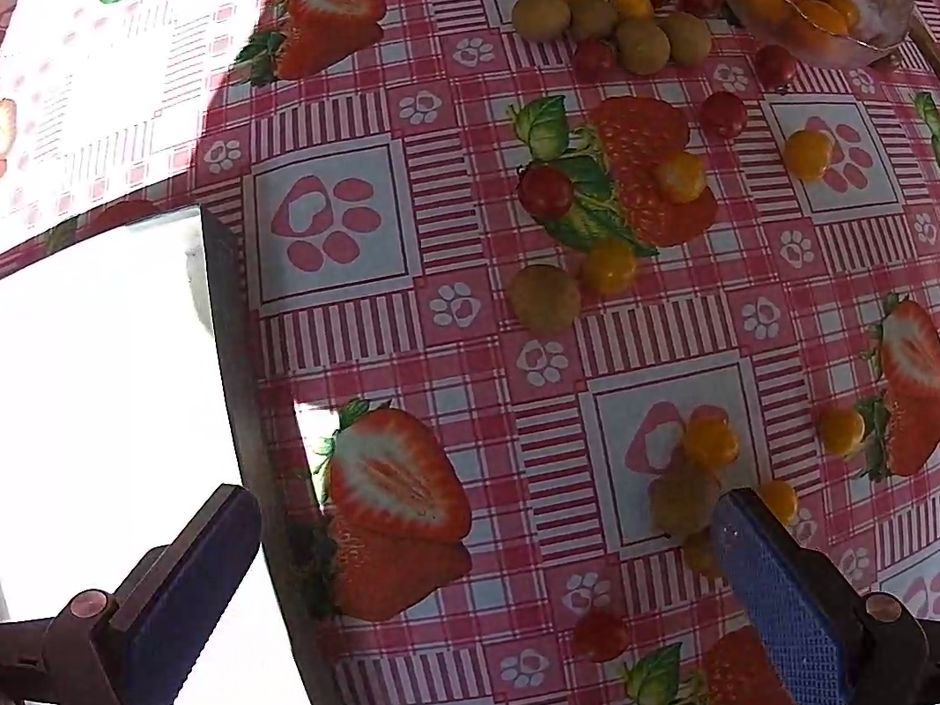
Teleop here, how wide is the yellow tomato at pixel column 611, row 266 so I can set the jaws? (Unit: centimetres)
2.0 centimetres
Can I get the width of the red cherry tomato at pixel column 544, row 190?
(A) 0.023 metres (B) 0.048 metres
A
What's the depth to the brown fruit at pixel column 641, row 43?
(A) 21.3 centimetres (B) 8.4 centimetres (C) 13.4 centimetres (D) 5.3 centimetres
A
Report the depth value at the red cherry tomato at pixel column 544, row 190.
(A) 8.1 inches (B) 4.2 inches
A
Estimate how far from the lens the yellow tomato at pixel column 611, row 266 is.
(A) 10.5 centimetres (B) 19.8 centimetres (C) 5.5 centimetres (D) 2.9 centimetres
B
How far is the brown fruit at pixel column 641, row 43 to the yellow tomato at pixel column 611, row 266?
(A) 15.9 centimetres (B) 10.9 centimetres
B
